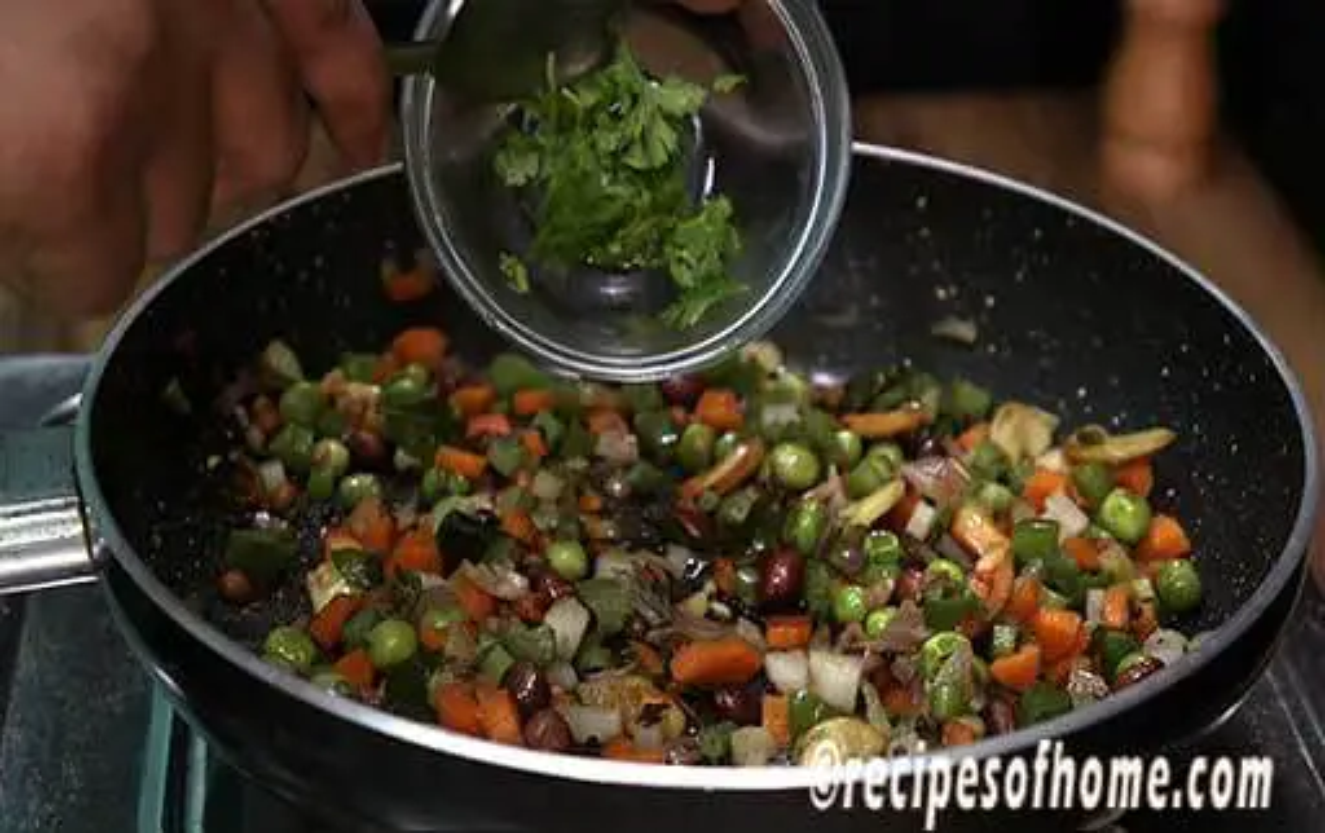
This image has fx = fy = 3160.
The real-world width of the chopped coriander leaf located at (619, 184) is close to 53 mm.
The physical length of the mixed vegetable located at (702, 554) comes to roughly 193 mm.
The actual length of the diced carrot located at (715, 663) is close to 17 mm.
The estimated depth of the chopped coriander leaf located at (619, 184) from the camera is 610 mm.
